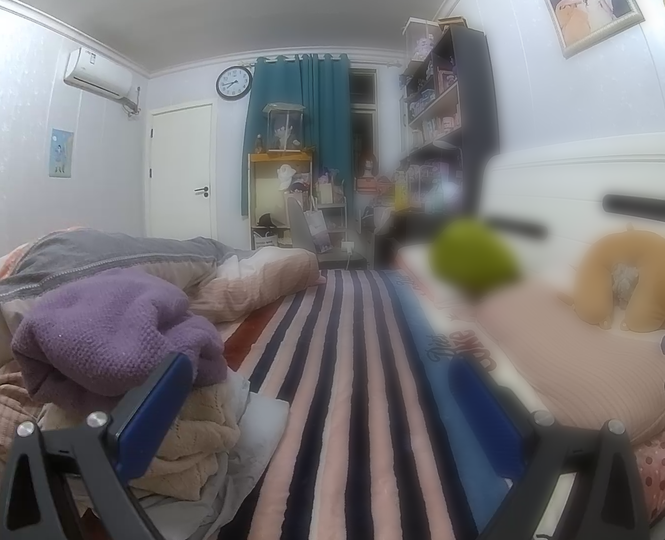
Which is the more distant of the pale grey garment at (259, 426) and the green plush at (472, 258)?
The green plush, I'd say.

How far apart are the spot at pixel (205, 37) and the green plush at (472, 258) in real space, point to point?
approx 3.30 m

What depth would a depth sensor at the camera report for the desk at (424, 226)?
Close to 1.62 m.

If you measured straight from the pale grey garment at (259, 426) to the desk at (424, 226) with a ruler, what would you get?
My estimate is 1.44 m.

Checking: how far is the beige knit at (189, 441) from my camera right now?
Somewhere near 0.24 m.

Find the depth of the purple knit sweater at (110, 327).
I'd say 0.21 m.

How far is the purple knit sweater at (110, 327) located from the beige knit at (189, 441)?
Straight line: 0.13 m.

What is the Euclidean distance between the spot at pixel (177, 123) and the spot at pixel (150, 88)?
Estimated: 0.74 m.

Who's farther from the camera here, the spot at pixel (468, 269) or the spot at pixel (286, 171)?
The spot at pixel (286, 171) is the farther one.

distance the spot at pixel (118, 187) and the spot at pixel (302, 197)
My estimate is 2.05 m.

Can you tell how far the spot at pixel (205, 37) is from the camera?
Roughly 2.31 m from the viewpoint.

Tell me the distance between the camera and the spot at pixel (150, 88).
I'd estimate 2.81 m.

